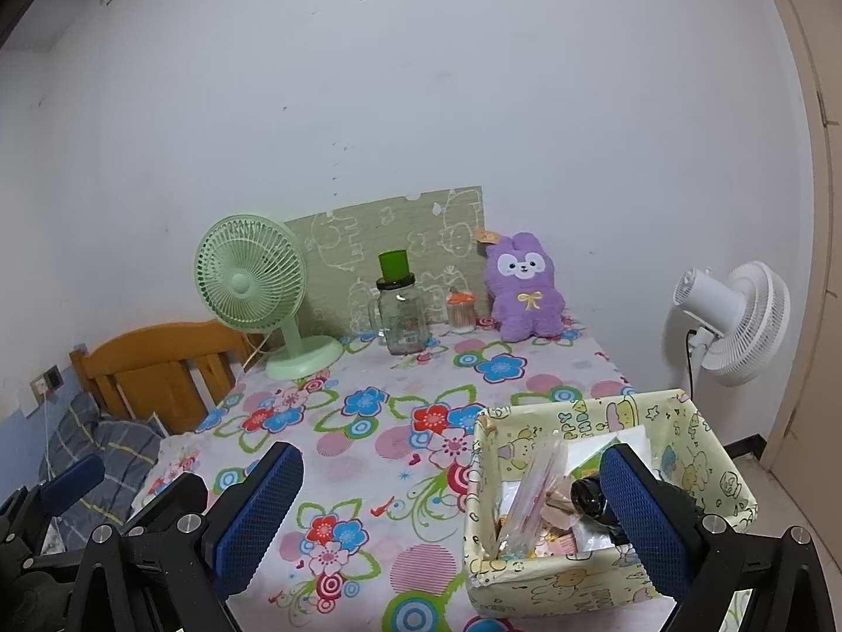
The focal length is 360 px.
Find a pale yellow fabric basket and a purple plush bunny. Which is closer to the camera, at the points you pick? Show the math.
Pale yellow fabric basket: at (555, 585), depth: about 17.0 cm
Purple plush bunny: at (519, 271), depth: about 64.8 cm
Depths: 17.0 < 64.8
Closer to the camera: pale yellow fabric basket
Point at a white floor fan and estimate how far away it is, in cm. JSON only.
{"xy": [743, 313], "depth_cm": 56.4}
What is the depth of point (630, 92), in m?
0.578
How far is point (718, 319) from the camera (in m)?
0.599
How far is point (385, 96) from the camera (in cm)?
59.6
